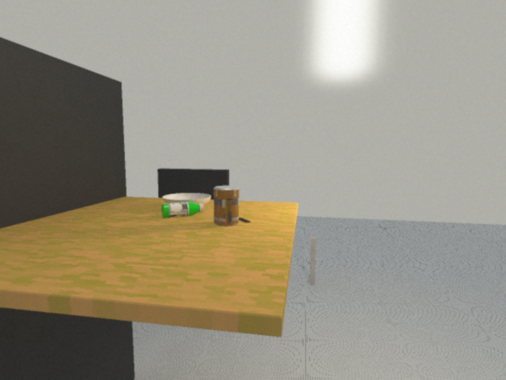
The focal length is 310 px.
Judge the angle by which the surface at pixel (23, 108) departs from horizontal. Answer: about 90 degrees
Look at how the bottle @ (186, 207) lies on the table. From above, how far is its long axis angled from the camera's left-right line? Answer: about 28 degrees
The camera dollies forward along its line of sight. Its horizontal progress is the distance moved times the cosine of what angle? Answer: about 7 degrees
